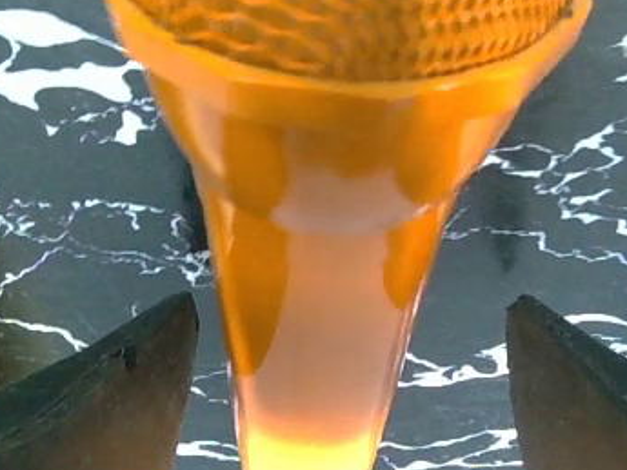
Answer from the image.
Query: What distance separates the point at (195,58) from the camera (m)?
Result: Around 0.079 m.
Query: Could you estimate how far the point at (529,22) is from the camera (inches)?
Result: Maybe 3.3 in.
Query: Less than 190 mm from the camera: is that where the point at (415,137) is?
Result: Yes
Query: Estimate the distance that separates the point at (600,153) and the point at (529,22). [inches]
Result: Somewhere around 2.0 in.
